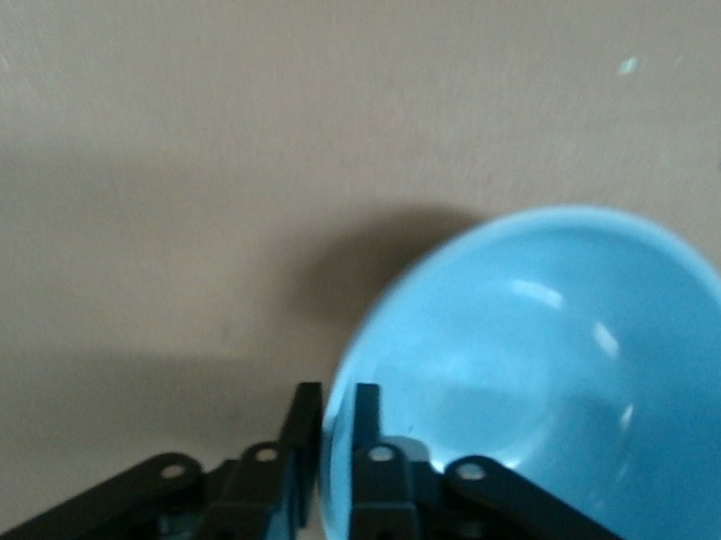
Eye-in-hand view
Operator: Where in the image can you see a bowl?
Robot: (574,374)
